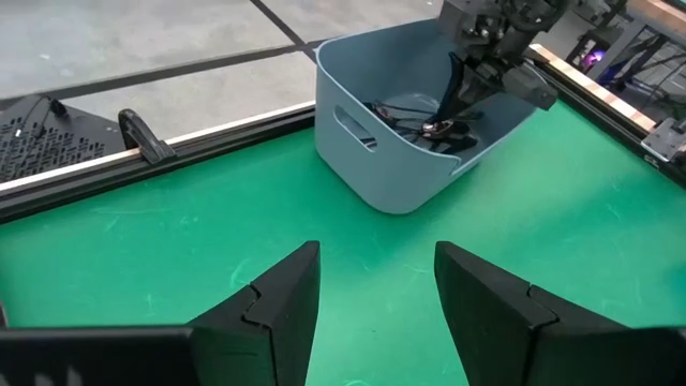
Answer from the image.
The spot at x=354, y=285 is how far from the spot at x=376, y=72?
A: 50.3 cm
B: 27.8 cm
Answer: B: 27.8 cm
I'm wondering how far the spot at x=573, y=189 is from the spot at x=281, y=31.
A: 527.8 cm
B: 329.5 cm
C: 205.7 cm
Answer: C: 205.7 cm
Depth to the spot at x=168, y=290, please.
A: 50.1 cm
B: 28.1 cm
Answer: B: 28.1 cm
How far off is the spot at x=193, y=256 from whoever took this picture?
A: 30.3 cm
B: 63.2 cm
Answer: A: 30.3 cm
Give the depth of the spot at x=376, y=72 relative to the camera.
A: 45.1 cm
B: 91.6 cm
Answer: A: 45.1 cm
